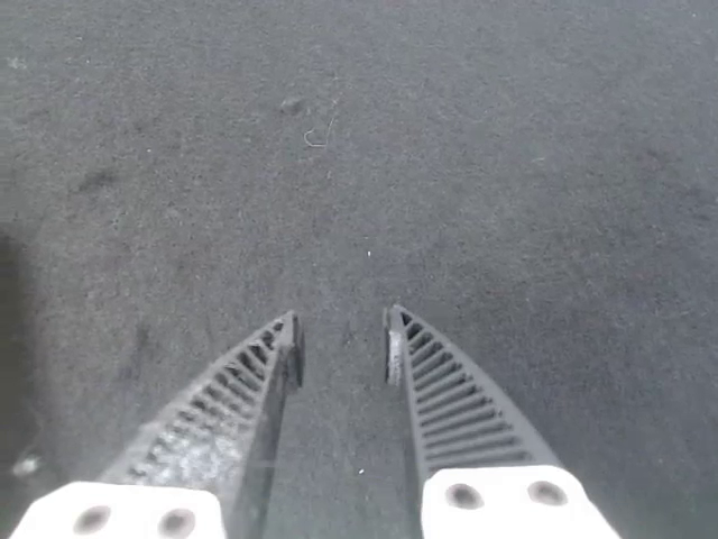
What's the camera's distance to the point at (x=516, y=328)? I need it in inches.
about 6.9 in

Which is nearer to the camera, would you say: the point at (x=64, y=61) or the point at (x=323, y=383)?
the point at (x=323, y=383)

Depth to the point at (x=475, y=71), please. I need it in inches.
about 8.8 in

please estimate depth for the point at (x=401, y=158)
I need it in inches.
about 8.2 in

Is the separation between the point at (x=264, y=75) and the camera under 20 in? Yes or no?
yes

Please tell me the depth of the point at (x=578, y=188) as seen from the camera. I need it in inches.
about 7.7 in

